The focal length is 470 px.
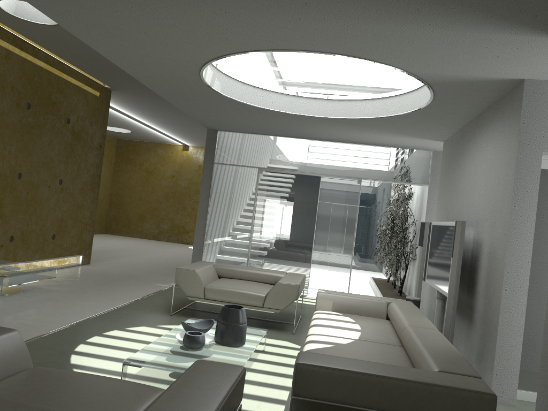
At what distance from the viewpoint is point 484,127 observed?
501cm

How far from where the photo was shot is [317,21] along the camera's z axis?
10.9 feet

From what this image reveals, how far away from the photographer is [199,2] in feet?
10.6

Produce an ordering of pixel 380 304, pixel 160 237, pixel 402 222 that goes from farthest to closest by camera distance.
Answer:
pixel 160 237 > pixel 402 222 > pixel 380 304

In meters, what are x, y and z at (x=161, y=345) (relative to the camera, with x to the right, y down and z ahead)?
(-0.88, 1.10, 3.72)

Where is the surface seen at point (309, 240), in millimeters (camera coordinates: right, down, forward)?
(608, 599, 8103)

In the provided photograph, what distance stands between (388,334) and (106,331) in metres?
2.69

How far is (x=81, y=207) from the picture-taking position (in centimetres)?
842

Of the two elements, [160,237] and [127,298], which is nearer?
[127,298]

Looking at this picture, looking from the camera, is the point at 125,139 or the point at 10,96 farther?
the point at 125,139

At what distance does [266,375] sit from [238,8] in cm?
283

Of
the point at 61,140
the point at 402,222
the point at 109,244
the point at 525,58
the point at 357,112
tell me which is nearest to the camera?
the point at 525,58

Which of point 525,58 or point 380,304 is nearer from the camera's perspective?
point 525,58

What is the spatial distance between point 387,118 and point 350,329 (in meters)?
3.01

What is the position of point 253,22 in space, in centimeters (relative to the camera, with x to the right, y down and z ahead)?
(-15, -134, 346)

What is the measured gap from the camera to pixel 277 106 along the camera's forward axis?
6266 mm

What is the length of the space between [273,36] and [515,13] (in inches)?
66.3

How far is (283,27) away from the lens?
138 inches

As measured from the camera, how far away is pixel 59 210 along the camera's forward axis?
7.77 m

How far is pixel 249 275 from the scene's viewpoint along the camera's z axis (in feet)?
20.4

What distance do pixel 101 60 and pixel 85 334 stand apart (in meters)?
4.30

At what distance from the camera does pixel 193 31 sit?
3.78 metres

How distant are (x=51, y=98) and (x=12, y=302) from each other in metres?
3.35
